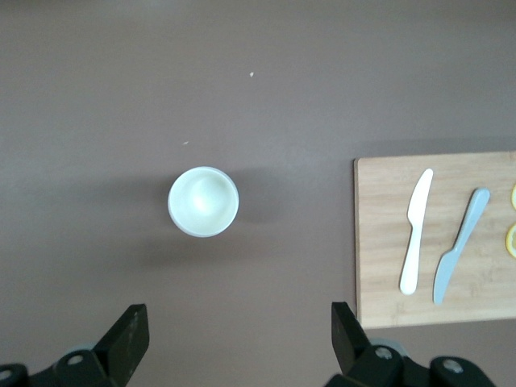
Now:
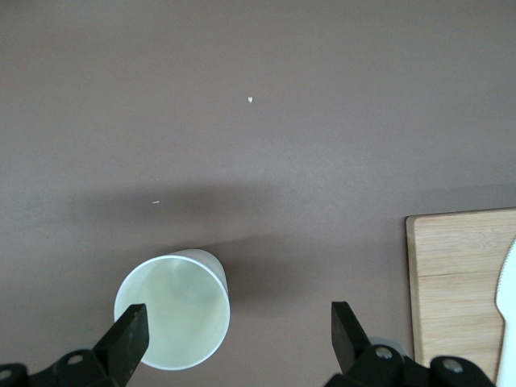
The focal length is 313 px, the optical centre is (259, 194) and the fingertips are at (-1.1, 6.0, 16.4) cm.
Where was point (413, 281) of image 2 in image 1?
[356, 201]
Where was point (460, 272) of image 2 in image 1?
[386, 195]
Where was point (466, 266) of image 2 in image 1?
[390, 191]
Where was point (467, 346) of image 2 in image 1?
[388, 243]
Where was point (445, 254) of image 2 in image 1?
[377, 183]
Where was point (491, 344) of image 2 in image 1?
[403, 242]
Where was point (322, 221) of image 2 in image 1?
[298, 159]
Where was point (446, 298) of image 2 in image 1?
[376, 212]
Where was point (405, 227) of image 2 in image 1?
[353, 165]
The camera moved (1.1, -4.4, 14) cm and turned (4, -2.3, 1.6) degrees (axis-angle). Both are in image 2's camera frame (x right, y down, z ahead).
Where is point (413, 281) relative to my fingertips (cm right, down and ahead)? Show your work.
In image 1: (356, 201)
Lens distortion: small
Without the rotation = (356, 201) rotated by (-4, 2.3, -1.6) degrees = (371, 220)
Shift in y = 220 - 281 = -61 px
Pixels from centre = 220 - 194 = 26 px
Depth = (focal length * move down - pixels from centre * move ahead) / shift = (313 * (-4.4) - 26 * 14) / (-61) = (-1377.2 - 364) / (-61) = -1741.2 / (-61) = 28.5 cm
Right of the camera = (x - centre x) * depth / focal length = (413 - 259) * 28.5 / 313 = 14.0 cm
Down from the camera = (y - centre y) * depth / focal length = (281 - 194) * 28.5 / 313 = 7.9 cm
Offset = (right, down, depth) - fingertips = (14.0, 7.9, 28.5) - (-1.1, 6.0, 16.4) = (15.1, 1.9, 12.1) cm
Would closing now pinch that exact spot? no
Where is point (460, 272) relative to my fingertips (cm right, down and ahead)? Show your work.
In image 1: (386, 195)
Lens distortion: small
Without the rotation = (386, 195) rotated by (-4, 2.3, -1.6) degrees = (401, 213)
Shift in x = 401 - 460 = -59 px
Pixels from centre = 401 - 259 = 142 px
Depth = (focal length * move right - pixels from centre * move ahead) / shift = (313 * 1.1 - 142 * 14) / (-59) = (344.3 - 1988) / (-59) = -1643.7 / (-59) = 27.9 cm
Right of the camera ~ 18.1 cm
Down from the camera ~ 7.1 cm
Offset = (right, down, depth) - fingertips = (18.1, 7.1, 27.9) - (-1.1, 6.0, 16.4) = (19.2, 1.1, 11.5) cm
Would closing now pinch that exact spot? no
